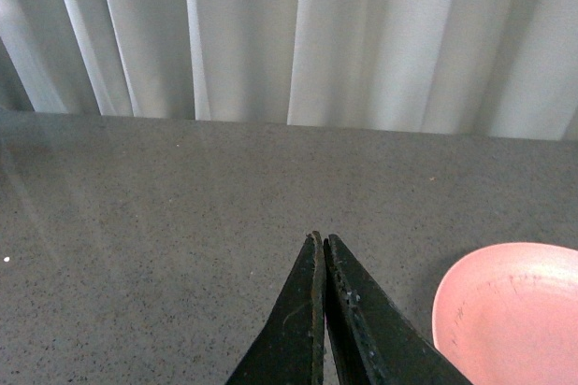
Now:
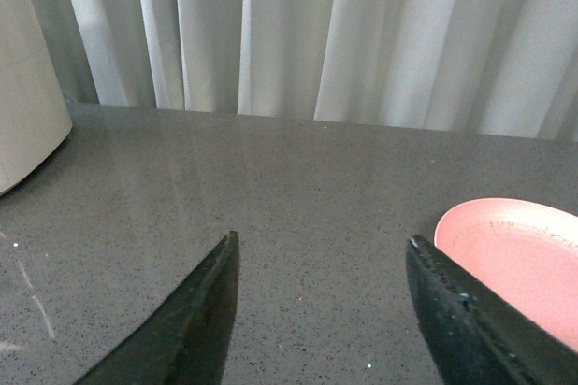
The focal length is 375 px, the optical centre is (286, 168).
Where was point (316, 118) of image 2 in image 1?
[290, 121]
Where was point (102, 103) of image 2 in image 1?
[35, 109]
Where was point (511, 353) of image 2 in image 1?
on the gripper
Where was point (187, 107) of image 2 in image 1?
[135, 113]
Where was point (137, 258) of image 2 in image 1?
[20, 351]
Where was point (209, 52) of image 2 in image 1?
[152, 47]
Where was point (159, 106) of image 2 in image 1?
[102, 112]
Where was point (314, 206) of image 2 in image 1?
[274, 255]
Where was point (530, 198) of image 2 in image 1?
[561, 232]
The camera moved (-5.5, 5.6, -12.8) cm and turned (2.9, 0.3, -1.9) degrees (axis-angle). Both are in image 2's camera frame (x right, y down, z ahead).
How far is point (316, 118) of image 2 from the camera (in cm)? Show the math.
Same point in image 1: (290, 121)
Lens distortion: small
Corrected for the turn = (290, 121) rotated by (-2.9, -0.3, 1.9) degrees = (289, 140)
Parallax in x = 289 - 316 = -27 px
Pixels from centre = 289 - 286 = 3 px
Depth = (focal length × move right - pixels from centre × move ahead) / parallax = (375 × (-5.5) - 3 × (-12.8)) / (-27) = (-2062.5 - (-38.4)) / (-27) = -2024.1 / (-27) = 75.0 cm
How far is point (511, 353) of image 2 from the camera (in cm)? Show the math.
Same point in image 1: it moves with the camera, so can't triangulate
Depth by eye ≈ 6.1 cm
